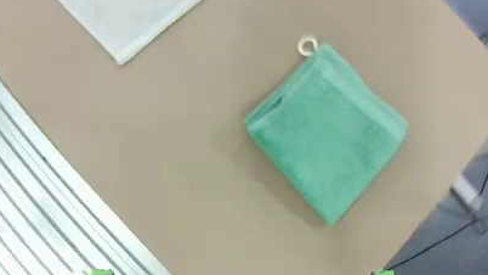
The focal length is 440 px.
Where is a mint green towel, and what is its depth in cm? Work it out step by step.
Location: (324, 129)
Endpoints: (281, 87), (373, 179)
Size in pixels = sqrt((373 - 281)^2 + (179 - 87)^2) = 130 px
Physical size: about 17.2 cm
Depth = focal length * physical size / size in pixels = 440 * 17.2 / 130 = 58.2 cm
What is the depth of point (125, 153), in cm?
55.8
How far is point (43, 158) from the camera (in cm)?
67.5
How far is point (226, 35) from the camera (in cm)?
60.0
